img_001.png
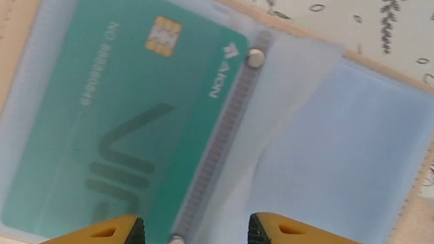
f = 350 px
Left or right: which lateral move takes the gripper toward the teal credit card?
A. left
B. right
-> A
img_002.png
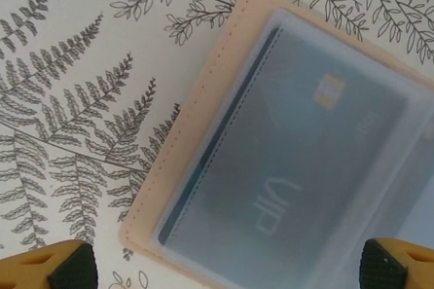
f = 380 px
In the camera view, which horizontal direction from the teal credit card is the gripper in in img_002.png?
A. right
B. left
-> B
